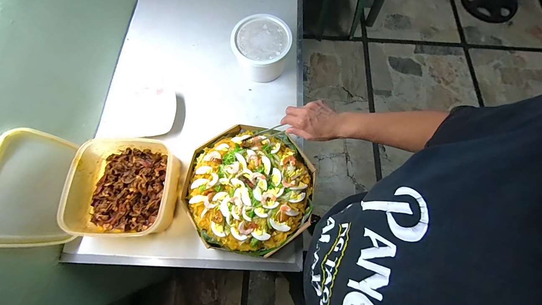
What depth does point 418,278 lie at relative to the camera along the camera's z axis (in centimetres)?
18.9

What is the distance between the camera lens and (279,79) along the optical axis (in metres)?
0.700

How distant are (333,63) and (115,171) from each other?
56.20 inches

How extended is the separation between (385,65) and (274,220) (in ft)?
4.768

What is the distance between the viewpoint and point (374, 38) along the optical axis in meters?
1.619

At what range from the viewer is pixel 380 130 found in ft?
1.398

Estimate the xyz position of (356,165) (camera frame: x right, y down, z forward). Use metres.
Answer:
(0.498, 0.077, 1.351)

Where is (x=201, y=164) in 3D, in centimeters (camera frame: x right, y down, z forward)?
(-16.9, 2.9, 56.6)

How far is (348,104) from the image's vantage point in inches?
58.92

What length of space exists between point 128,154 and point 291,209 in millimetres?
422

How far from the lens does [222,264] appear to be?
541mm

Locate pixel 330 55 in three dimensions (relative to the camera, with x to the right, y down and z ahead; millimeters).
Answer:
(402, -655, 1577)

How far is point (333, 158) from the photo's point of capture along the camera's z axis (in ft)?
4.467

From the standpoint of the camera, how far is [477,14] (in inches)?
66.90

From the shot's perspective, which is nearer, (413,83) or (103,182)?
(103,182)

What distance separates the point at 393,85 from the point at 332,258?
1511mm

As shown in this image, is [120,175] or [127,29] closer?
[120,175]

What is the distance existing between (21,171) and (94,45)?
1.341ft

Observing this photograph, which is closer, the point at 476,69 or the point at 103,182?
the point at 103,182

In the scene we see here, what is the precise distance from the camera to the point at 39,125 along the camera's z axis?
48.3 centimetres

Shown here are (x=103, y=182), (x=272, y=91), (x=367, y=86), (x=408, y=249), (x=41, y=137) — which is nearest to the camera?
(x=408, y=249)

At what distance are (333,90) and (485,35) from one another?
46.31 inches

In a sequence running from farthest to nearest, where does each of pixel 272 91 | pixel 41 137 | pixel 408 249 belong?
pixel 272 91 → pixel 41 137 → pixel 408 249
